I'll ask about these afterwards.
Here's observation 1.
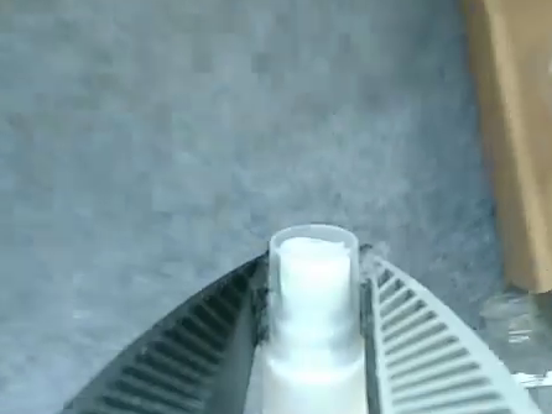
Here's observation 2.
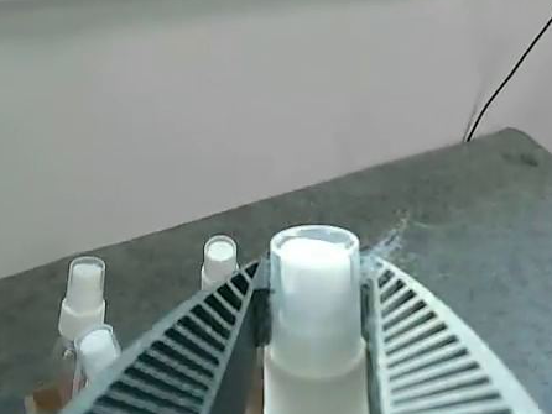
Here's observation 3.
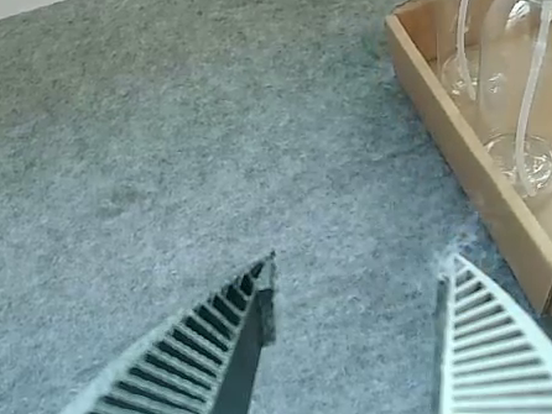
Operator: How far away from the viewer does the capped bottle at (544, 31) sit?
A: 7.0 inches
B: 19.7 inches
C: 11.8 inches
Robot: A
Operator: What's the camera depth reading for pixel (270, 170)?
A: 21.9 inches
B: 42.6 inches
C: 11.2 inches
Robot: C
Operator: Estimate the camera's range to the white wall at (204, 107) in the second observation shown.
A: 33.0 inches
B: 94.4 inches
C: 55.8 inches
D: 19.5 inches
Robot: D
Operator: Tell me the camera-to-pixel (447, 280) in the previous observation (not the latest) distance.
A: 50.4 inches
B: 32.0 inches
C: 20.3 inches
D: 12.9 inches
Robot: C
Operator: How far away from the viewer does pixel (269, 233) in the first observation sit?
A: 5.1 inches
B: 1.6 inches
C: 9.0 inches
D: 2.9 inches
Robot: C
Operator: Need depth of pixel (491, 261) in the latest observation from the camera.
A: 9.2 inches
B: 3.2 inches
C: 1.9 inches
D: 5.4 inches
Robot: A
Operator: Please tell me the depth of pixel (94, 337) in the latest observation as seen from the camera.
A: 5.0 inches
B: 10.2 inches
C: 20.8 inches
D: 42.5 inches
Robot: B
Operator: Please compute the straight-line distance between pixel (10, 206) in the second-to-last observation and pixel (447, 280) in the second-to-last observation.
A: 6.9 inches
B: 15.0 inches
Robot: B
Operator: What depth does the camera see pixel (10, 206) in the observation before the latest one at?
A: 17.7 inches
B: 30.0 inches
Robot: A
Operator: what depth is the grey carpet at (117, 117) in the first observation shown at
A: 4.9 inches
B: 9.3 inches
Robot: B
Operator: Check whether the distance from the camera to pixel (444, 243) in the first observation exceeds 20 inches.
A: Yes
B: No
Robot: B
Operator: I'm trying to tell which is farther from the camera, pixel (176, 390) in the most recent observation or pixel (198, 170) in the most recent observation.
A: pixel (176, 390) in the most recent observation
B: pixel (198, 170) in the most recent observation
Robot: B
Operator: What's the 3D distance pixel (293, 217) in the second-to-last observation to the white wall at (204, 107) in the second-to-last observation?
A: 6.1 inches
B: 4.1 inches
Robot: A
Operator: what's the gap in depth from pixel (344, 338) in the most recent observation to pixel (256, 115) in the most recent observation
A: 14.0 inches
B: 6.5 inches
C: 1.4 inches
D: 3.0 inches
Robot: D
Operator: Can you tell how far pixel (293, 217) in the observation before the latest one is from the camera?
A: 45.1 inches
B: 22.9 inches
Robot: B
